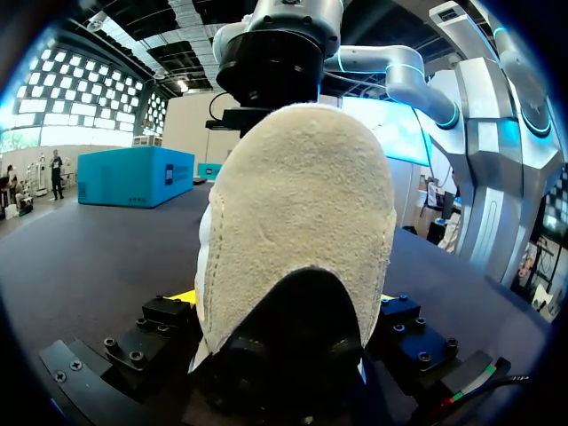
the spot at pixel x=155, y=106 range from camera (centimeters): 407
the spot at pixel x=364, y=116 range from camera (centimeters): 168
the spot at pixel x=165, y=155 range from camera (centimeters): 39
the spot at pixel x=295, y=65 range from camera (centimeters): 8
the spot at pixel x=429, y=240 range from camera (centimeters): 187
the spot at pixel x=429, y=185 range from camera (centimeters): 225
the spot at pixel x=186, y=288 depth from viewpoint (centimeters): 14
